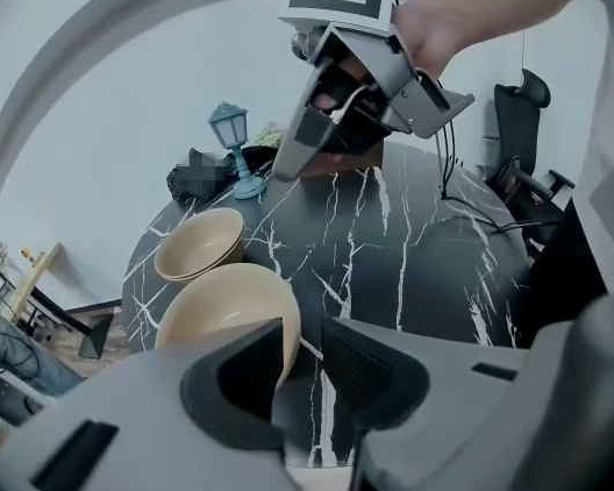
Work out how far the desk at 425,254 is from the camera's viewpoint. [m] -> 0.188
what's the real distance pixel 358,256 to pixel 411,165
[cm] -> 31.7
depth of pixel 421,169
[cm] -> 34.4
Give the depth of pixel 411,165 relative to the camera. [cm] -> 36.1
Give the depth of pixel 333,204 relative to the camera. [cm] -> 28.6
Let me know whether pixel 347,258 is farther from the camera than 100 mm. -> Yes.
